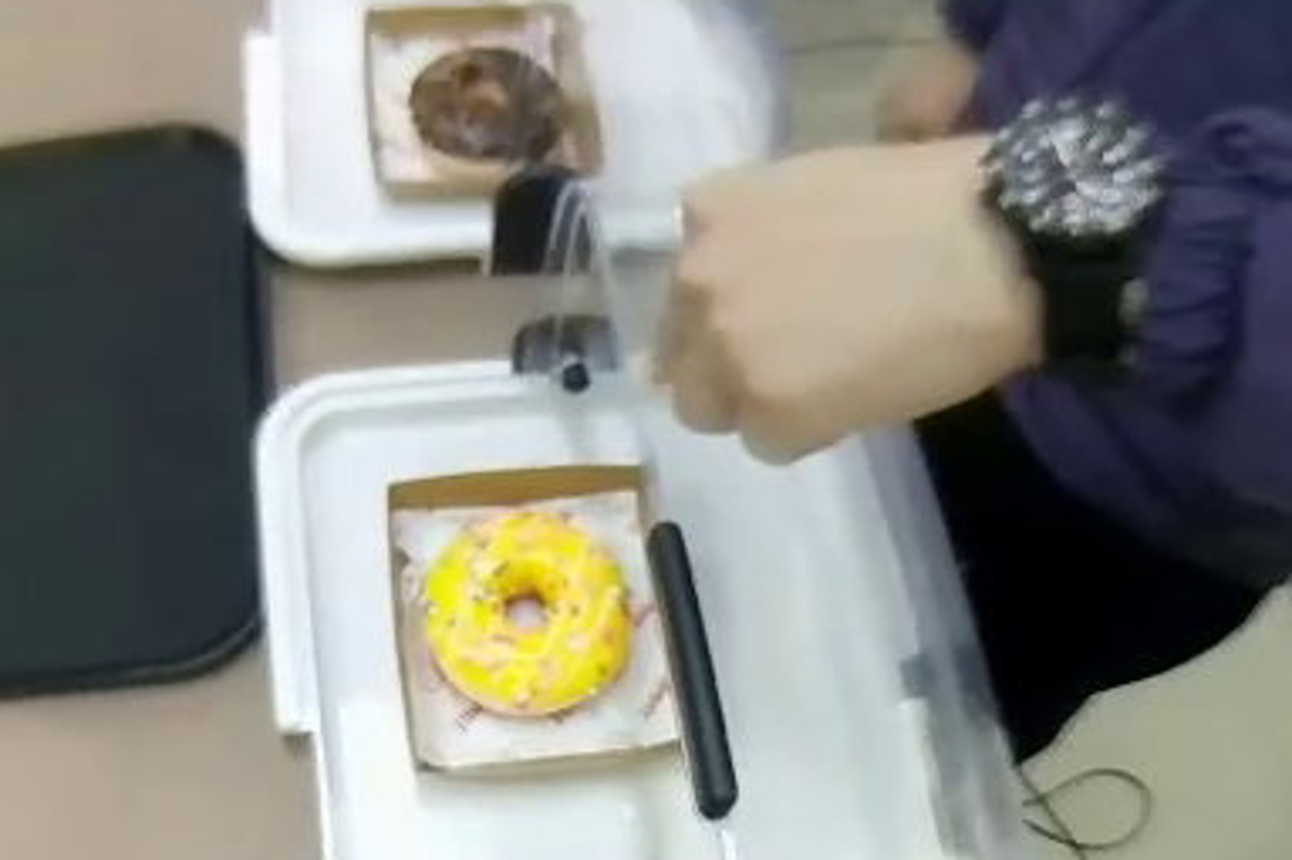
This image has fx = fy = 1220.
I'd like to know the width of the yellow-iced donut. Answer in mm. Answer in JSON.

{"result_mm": 89}

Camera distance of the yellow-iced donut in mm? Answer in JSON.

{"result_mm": 523}

